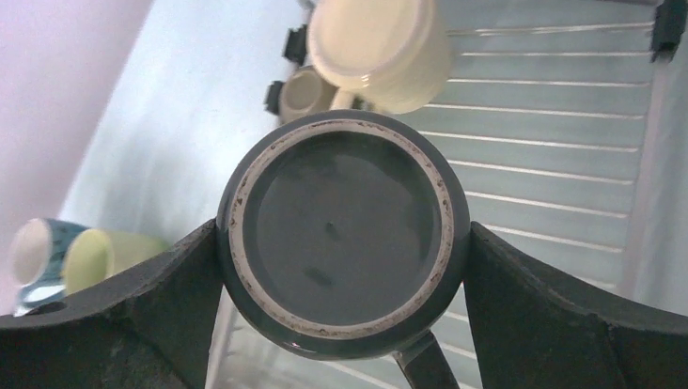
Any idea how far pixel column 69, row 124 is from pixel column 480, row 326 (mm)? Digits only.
789

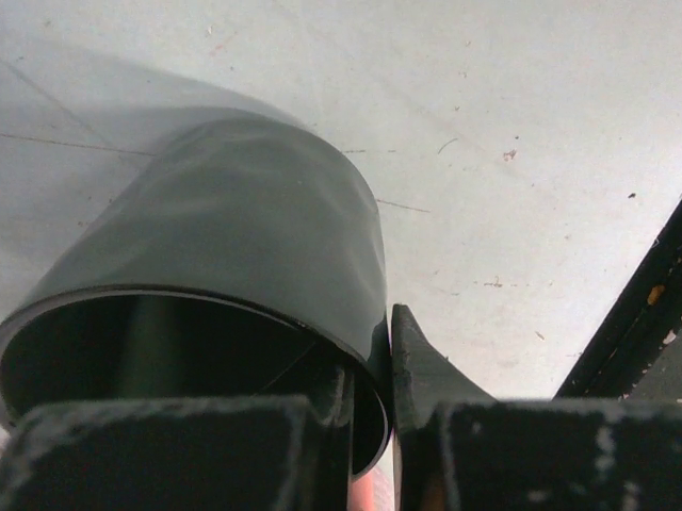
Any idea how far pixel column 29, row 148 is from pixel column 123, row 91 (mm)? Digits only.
44

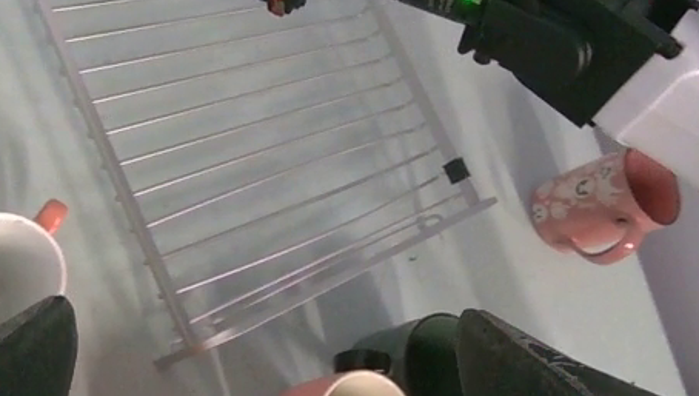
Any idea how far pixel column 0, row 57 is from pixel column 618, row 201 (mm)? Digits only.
558

